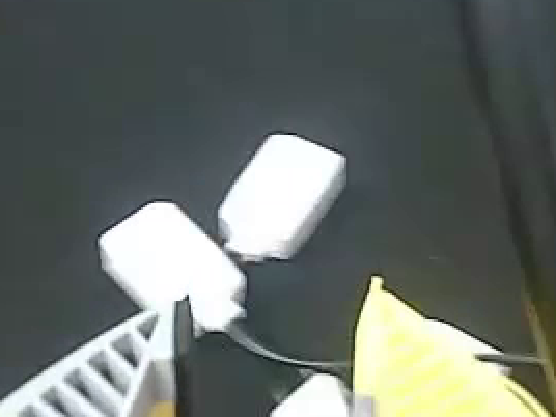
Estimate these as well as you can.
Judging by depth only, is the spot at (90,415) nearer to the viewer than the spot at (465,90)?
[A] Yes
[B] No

A

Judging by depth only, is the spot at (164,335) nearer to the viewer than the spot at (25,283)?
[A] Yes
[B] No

A

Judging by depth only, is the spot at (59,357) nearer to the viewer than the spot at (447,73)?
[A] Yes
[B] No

A

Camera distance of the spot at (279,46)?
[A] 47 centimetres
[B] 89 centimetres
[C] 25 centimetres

A

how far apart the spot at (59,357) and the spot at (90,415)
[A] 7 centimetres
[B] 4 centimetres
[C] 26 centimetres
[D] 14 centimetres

C

